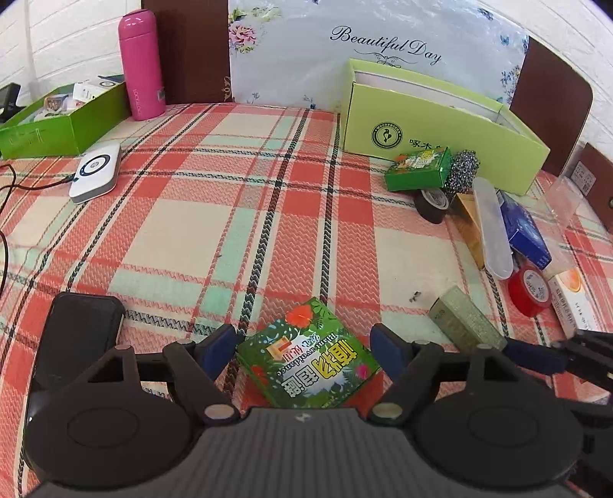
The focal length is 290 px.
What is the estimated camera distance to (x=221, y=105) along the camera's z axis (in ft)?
1.316

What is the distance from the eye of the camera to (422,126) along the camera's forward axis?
0.885ft

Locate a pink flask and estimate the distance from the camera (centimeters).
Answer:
(141, 65), 31.0 centimeters

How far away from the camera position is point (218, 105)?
15.87 inches

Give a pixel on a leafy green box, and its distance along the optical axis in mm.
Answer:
(307, 360), 131 mm

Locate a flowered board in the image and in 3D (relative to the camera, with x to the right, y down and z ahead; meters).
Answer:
(379,50), at (0.115, -0.311, 0.329)

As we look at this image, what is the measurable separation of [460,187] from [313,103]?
27.8 centimetres

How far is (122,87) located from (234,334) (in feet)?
1.514

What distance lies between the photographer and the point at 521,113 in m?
0.347

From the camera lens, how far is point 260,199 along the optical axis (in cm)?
25.4

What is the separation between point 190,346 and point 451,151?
327 millimetres

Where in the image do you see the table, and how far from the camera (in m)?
(215, 215), 0.237 m

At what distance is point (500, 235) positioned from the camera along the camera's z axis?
208 mm

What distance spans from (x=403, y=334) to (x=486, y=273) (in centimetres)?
11.3

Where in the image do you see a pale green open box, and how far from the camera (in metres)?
(441,130), 0.269 metres

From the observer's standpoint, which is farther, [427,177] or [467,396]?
[427,177]

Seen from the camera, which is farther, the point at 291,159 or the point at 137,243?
the point at 291,159

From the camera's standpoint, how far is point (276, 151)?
305 mm

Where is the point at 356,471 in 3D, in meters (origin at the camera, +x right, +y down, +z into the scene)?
(0.010, 0.039, 0.041)

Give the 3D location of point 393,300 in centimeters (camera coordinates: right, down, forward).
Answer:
(6.6, 3.0, 19.8)

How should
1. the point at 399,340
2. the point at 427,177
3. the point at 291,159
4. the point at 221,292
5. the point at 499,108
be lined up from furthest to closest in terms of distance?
1. the point at 499,108
2. the point at 291,159
3. the point at 427,177
4. the point at 221,292
5. the point at 399,340

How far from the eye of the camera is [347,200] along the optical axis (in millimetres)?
262
